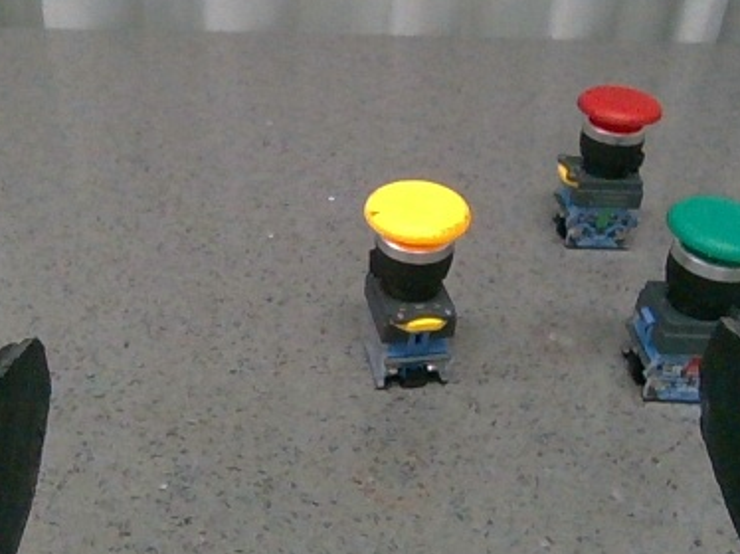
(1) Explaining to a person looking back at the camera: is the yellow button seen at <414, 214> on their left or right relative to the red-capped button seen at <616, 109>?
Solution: right
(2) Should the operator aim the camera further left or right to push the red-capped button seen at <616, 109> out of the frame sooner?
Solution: left
